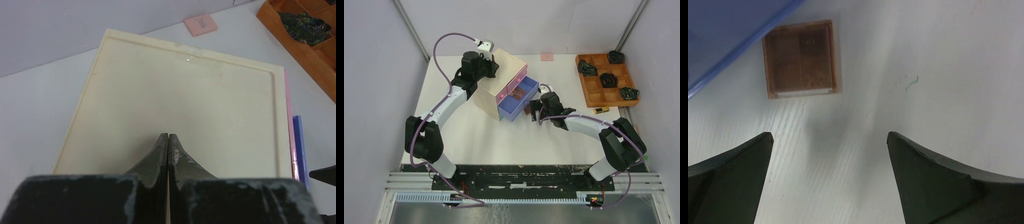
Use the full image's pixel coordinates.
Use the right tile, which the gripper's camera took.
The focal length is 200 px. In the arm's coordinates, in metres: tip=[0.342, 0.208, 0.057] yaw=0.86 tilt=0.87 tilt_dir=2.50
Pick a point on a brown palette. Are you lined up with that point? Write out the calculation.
Brown palette: pixel (800, 58)
Where the gripper would land if lowered straight down: (833, 129)
Offset right in the image ≈ -0.031 m
Offset up in the image ≈ 0.068 m
Image right, in the arm's axes = (cos(yaw), sin(yaw)) = (cos(0.86), sin(0.86)) = (0.652, 0.758)
Image up, in the arm's axes = (-sin(yaw), cos(yaw)) = (-0.758, 0.652)
Move = offset right · image right + offset up · image up = -0.031 · (0.652, 0.758) + 0.068 · (-0.758, 0.652) = (-0.072, 0.021) m
New position = tip + move = (0.342, 0.208) + (-0.072, 0.021) = (0.270, 0.229) m
Distance to move = √((-0.072)² + 0.021²) = 0.075 m
Lined up (within 0.02 m)? 0.075 ≥ 0.02, so no
